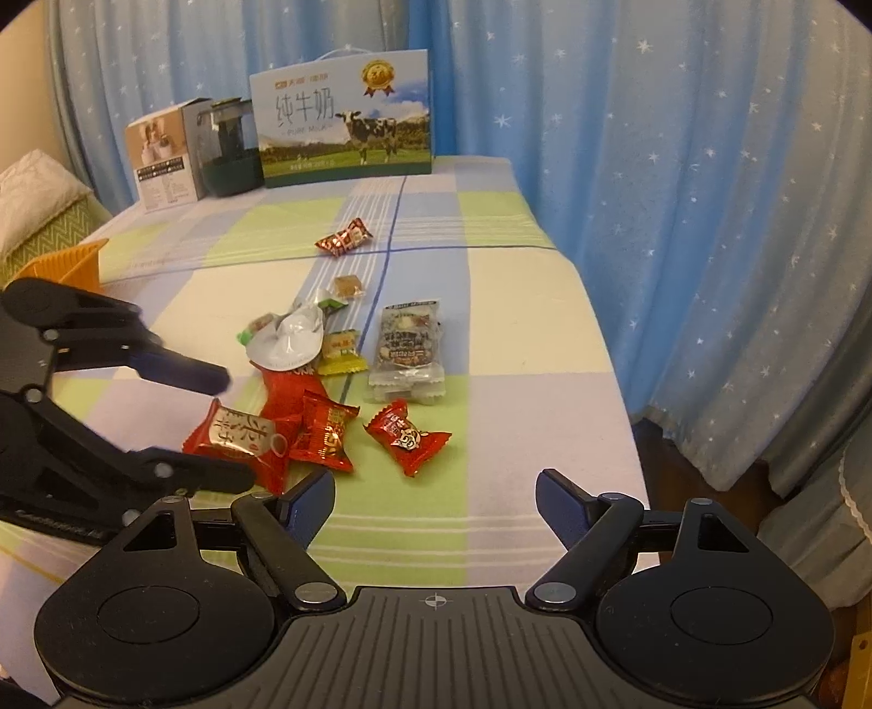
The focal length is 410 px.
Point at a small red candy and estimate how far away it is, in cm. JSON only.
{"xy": [413, 446], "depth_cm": 20.3}
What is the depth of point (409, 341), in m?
0.25
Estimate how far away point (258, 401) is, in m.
0.25
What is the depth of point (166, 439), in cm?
22.4
